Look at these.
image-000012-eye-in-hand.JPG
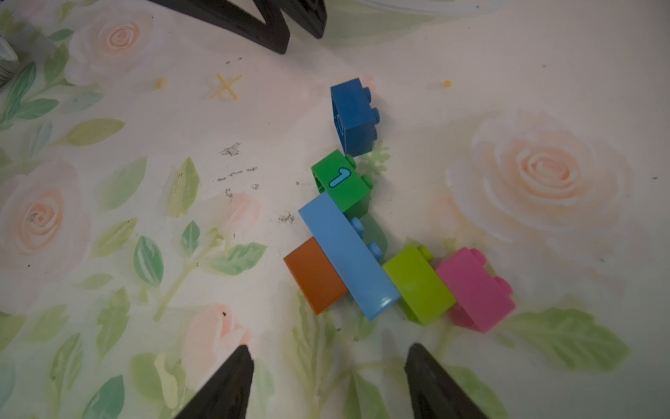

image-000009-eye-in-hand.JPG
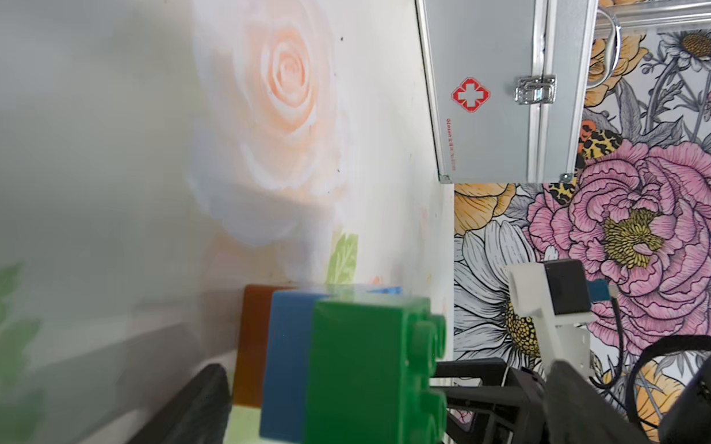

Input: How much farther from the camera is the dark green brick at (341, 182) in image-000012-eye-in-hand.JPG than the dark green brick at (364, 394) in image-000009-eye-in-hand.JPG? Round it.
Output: 6 cm
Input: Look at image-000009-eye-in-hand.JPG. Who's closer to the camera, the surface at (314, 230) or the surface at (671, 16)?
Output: the surface at (314, 230)
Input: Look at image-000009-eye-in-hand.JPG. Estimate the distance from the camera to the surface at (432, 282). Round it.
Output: 45 cm
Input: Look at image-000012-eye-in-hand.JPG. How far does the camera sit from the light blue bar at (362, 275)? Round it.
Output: 11 cm
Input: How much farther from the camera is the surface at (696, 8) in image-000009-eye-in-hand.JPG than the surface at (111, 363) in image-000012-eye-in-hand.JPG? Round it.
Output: 43 cm
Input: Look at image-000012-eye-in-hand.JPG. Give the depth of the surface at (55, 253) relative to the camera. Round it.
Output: 17 cm
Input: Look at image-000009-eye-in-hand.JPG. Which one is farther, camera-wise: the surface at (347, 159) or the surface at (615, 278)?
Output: the surface at (615, 278)
